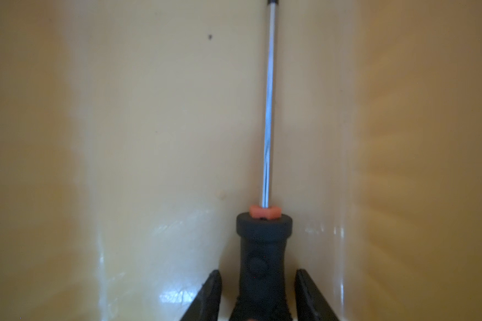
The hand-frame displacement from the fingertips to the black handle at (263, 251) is 0.00 meters right, 0.02 meters up and 0.00 meters back.
